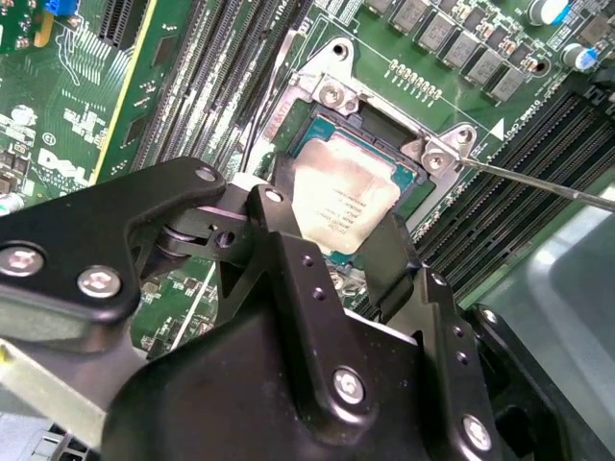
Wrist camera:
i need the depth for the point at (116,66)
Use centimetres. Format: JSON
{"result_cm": 14}
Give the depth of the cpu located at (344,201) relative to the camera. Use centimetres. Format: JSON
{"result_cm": 15}
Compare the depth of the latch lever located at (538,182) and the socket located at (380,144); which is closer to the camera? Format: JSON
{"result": "latch lever"}
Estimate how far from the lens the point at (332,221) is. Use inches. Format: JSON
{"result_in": 6}
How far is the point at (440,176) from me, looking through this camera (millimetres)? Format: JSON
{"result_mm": 148}
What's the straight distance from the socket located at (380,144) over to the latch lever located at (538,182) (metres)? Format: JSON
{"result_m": 0.06}
